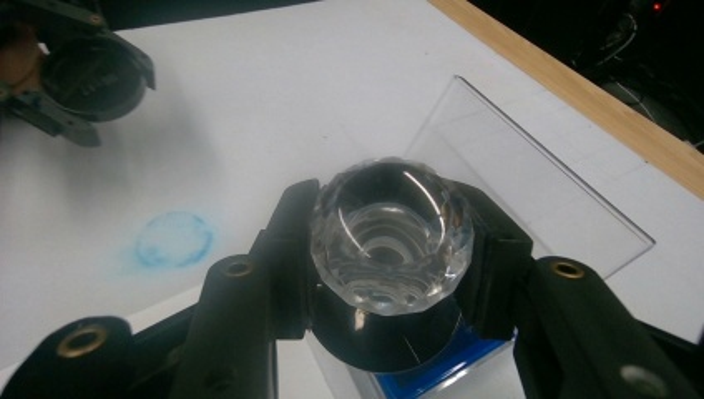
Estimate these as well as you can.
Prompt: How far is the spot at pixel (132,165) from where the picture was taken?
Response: About 11.0 inches from the camera.

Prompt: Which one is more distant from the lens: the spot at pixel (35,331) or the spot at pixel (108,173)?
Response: The spot at pixel (108,173), it's more distant.

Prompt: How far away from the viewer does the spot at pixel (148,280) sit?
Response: Depth: 8.8 inches.

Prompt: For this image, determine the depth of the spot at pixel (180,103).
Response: 12.9 inches, roughly.

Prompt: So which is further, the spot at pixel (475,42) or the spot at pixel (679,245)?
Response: The spot at pixel (475,42) sits farther back.

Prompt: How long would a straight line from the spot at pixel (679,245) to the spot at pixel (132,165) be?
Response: Looks like 16.6 inches.

